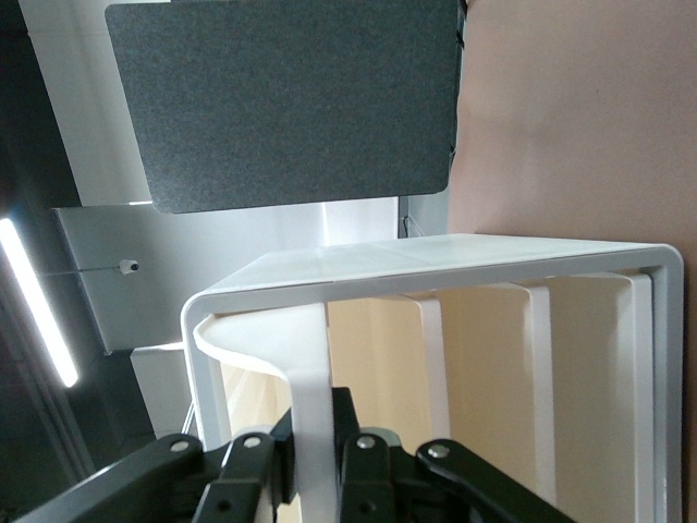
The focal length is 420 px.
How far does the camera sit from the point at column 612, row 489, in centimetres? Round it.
29 centimetres
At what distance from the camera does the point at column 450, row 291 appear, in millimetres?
266 millimetres
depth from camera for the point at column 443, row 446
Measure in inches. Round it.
5 inches
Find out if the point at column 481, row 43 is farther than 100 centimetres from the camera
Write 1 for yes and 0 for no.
0
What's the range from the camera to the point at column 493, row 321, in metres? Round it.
0.28 metres
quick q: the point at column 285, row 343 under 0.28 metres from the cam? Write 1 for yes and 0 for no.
1
